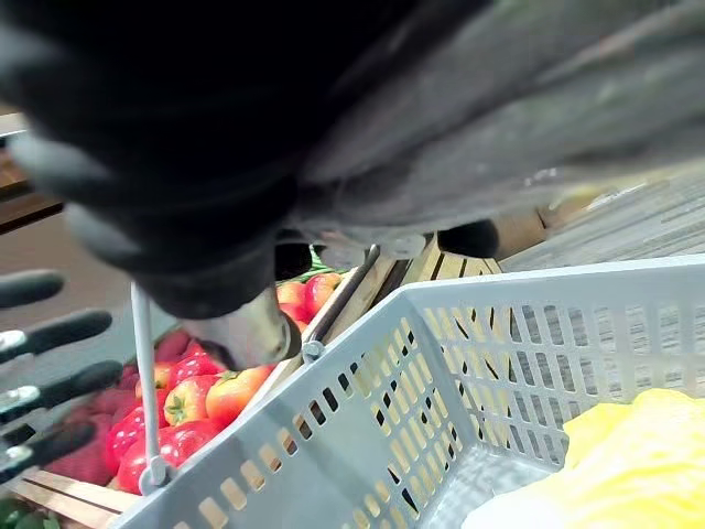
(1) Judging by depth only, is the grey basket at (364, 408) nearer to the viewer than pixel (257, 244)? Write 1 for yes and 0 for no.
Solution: 0
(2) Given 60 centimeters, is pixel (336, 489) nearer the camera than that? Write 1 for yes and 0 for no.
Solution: 1
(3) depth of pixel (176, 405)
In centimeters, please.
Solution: Roughly 45.1 centimeters
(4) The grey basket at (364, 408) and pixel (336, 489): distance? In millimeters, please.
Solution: Roughly 63 millimeters
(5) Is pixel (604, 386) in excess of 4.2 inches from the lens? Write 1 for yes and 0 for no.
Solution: 1
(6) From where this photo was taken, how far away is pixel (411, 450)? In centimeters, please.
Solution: Roughly 32.0 centimeters
